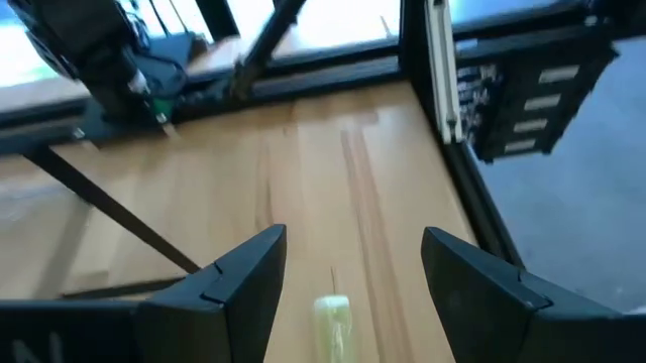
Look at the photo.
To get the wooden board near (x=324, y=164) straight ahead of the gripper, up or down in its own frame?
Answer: Down
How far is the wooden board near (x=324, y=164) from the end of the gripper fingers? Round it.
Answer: About 24 cm
